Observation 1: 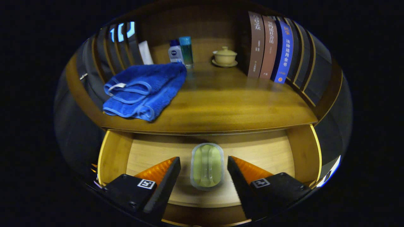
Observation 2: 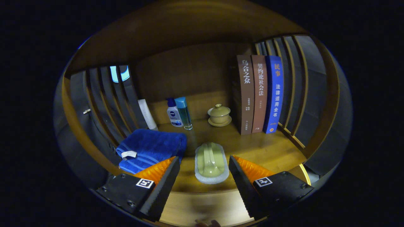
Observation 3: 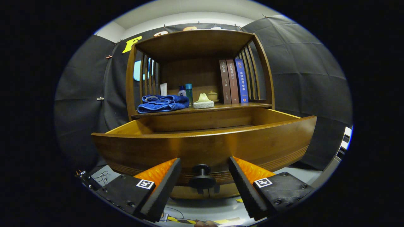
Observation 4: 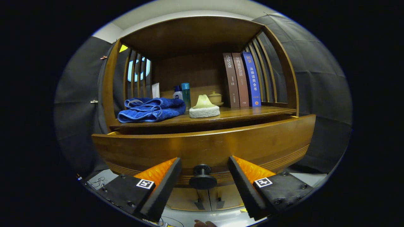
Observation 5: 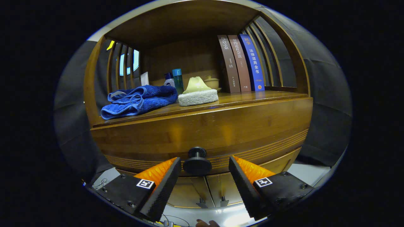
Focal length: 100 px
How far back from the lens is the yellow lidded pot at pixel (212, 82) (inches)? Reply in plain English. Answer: From the viewpoint of this photo, the yellow lidded pot at pixel (212, 82) is 14.3 inches away.
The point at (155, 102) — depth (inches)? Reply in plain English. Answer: As far as I can tell, the point at (155, 102) is 7.6 inches from the camera.
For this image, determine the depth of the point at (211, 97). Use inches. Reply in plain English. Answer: The distance between the lens and the point at (211, 97) is 6.5 inches.
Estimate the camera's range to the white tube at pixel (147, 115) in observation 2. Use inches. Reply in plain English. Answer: The distance between the lens and the white tube at pixel (147, 115) in observation 2 is 14.2 inches.
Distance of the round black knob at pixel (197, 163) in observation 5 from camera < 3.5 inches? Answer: nope
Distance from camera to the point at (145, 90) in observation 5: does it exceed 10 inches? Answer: nope
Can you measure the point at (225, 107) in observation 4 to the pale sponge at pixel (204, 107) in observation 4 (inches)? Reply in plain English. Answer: The actual distance between the point at (225, 107) in observation 4 and the pale sponge at pixel (204, 107) in observation 4 is close to 8.1 inches.
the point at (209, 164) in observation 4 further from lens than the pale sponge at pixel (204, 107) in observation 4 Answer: nope
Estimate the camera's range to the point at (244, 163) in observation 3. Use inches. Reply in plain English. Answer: The scene depth at the point at (244, 163) in observation 3 is 4.4 inches.
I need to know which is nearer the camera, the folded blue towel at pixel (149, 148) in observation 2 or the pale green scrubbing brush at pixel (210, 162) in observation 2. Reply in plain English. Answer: Comparing how far the folded blue towel at pixel (149, 148) in observation 2 and the pale green scrubbing brush at pixel (210, 162) in observation 2 are from the camera, the nearer is the pale green scrubbing brush.
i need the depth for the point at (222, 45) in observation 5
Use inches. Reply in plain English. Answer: Relative to the camera, the point at (222, 45) in observation 5 sits at a depth of 10.4 inches.
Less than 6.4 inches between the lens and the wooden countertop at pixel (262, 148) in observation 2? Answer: nope
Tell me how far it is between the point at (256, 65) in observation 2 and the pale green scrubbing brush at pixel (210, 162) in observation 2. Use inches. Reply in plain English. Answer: The point at (256, 65) in observation 2 and the pale green scrubbing brush at pixel (210, 162) in observation 2 sit about 10.8 inches from each other.
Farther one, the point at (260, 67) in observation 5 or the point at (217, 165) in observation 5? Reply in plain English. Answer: As for the point at (260, 67) in observation 5 and the point at (217, 165) in observation 5, the farther away is the point at (260, 67) in observation 5.
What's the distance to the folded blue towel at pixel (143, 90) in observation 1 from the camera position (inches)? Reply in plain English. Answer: The camera is separated from the folded blue towel at pixel (143, 90) in observation 1 by 6.2 inches.
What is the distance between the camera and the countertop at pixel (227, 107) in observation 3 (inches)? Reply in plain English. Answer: The distance between the camera and the countertop at pixel (227, 107) in observation 3 comes out to 12.5 inches.
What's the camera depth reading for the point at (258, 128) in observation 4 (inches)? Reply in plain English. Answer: The estimated depth of the point at (258, 128) in observation 4 from the camera is 5.3 inches.
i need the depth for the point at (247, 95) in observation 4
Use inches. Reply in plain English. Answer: As far as I can tell, the point at (247, 95) in observation 4 is 14.7 inches from the camera.
